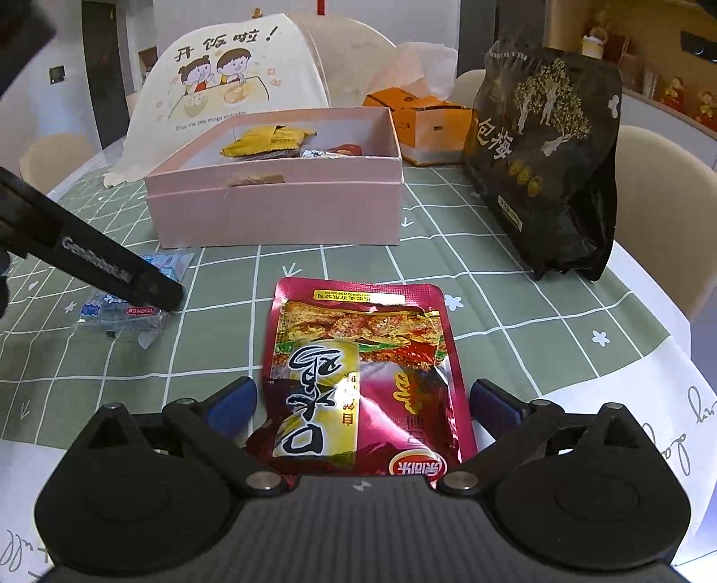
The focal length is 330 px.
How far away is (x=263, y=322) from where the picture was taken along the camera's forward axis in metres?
0.185

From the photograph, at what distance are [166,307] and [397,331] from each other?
0.126 meters

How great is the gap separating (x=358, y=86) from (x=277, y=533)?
0.744 m

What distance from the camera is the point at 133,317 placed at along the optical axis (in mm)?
180

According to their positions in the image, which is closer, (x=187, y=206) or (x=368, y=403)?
(x=368, y=403)

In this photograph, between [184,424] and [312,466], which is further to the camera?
[312,466]

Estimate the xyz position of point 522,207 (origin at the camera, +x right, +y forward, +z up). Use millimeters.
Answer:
(115, 214, 70)

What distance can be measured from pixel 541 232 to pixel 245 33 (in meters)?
0.507

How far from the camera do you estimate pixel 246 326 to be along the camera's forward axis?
183 millimetres

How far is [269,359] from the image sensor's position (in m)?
0.142

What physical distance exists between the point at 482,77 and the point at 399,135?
0.831 metres

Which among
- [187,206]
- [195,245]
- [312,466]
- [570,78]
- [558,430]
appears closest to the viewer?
[558,430]

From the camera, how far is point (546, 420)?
0.076m

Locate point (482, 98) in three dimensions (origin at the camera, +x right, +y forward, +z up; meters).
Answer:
(0.131, 0.298, 0.224)

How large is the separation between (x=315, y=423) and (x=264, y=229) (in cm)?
16.2

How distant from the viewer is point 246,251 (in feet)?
0.776

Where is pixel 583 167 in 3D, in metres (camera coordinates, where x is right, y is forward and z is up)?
(0.135, 0.159, 0.084)

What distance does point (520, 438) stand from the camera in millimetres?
69

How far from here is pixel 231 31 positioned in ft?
1.205

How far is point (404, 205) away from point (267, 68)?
1.020 ft

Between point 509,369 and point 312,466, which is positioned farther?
point 509,369

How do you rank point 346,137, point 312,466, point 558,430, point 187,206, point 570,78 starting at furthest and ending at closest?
point 346,137 > point 187,206 > point 570,78 > point 312,466 > point 558,430

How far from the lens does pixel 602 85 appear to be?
0.126 metres
